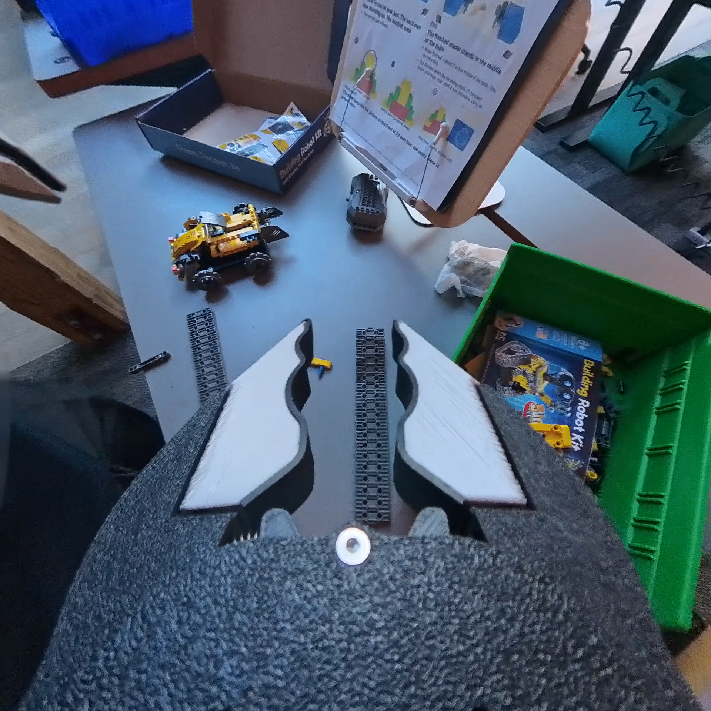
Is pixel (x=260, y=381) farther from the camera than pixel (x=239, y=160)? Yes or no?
no

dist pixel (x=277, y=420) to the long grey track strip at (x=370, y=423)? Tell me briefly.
29.0 cm

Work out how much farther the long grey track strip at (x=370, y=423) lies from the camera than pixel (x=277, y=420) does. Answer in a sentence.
Depth difference is 28.0 cm.

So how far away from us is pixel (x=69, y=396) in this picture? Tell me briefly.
38.3 cm.

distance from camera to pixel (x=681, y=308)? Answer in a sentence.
The camera is 30.1 cm from pixel (x=681, y=308).

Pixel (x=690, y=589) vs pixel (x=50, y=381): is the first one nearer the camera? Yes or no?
yes

